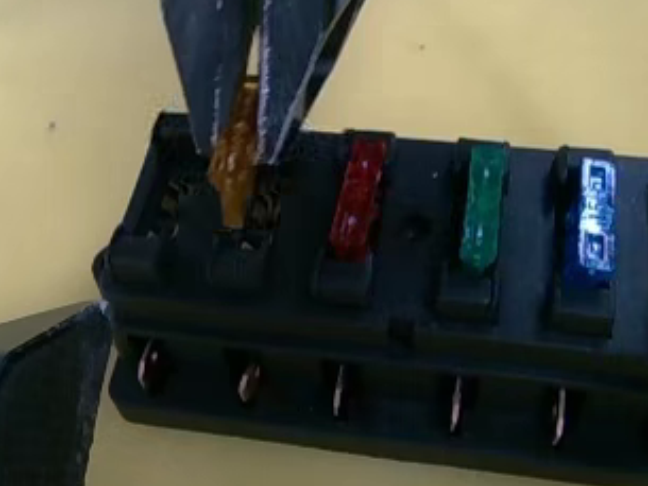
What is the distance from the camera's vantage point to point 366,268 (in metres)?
0.116

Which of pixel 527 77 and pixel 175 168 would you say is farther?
pixel 527 77

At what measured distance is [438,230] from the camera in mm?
123

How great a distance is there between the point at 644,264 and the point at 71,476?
0.082 m

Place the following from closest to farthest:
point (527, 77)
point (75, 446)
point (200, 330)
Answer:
point (75, 446) < point (200, 330) < point (527, 77)

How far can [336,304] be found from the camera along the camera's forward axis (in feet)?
0.380

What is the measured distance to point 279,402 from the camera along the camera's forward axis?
12.9 centimetres

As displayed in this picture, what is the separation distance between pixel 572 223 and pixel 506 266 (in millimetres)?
11

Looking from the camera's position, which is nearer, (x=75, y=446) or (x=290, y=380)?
(x=75, y=446)

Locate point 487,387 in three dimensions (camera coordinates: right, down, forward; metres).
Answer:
(0.024, 0.021, 0.123)

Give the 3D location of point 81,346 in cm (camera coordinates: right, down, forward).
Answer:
(-2.7, 1.2, 9.2)

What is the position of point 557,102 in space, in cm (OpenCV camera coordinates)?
(4.8, -2.9, 17.4)

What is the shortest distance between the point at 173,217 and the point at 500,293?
0.160 ft

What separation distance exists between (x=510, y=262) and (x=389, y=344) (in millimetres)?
21

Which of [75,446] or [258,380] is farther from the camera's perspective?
[258,380]

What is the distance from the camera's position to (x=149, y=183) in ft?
0.418

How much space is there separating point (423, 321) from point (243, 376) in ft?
0.103

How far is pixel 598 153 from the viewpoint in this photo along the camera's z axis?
0.124m

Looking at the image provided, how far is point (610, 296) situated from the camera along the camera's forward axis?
113 millimetres

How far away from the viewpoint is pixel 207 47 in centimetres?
10.6

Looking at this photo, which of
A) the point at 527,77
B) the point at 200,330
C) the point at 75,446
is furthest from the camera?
the point at 527,77

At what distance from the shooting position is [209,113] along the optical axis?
109mm
